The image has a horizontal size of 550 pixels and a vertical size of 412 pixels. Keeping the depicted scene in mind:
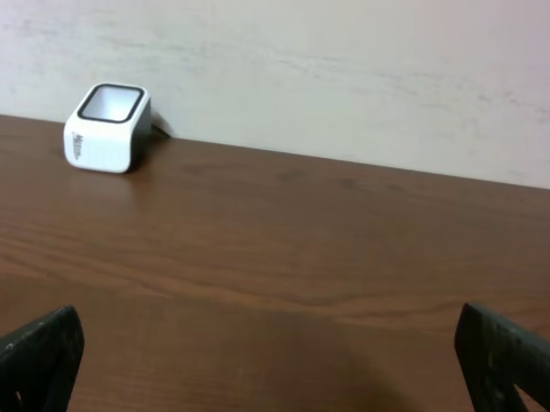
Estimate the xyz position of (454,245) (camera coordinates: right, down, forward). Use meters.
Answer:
(0.208, 0.046, 0.436)

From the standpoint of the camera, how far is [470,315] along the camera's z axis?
93 millimetres

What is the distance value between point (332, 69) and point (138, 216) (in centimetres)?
33.6

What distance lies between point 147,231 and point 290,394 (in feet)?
0.724

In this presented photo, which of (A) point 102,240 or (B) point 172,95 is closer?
(A) point 102,240

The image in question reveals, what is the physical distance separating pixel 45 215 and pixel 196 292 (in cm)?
19.9

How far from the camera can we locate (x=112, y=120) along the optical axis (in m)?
0.461

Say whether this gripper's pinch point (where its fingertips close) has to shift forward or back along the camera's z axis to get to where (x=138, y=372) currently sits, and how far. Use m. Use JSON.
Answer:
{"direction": "forward", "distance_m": 0.156}

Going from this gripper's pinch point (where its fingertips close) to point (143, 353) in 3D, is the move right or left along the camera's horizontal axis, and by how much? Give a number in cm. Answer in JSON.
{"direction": "left", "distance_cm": 9.1}

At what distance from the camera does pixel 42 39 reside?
53.2 cm

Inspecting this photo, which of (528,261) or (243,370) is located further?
(528,261)

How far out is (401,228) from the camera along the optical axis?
0.455 meters

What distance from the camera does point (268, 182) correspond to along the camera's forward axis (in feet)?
1.672

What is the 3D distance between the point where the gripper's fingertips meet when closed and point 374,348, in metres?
0.231

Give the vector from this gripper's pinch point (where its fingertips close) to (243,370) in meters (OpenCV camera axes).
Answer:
(-0.019, 0.082, 0.169)

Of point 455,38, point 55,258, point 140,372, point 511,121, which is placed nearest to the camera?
point 140,372

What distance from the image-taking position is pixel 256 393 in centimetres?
25.0

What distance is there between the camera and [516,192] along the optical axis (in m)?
0.580

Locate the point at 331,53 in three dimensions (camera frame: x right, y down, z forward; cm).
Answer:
(7.9, -21.4, 52.0)

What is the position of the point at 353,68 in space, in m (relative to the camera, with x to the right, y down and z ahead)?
(0.111, -0.196, 0.529)

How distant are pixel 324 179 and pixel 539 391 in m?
0.475

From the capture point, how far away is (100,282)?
0.317 meters

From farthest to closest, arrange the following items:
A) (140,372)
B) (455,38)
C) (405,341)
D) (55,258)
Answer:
(455,38) > (55,258) > (405,341) > (140,372)

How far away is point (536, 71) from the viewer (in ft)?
1.702

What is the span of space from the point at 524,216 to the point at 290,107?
36.3cm

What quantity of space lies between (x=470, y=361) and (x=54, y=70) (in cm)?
65.0

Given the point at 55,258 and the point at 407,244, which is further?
the point at 407,244
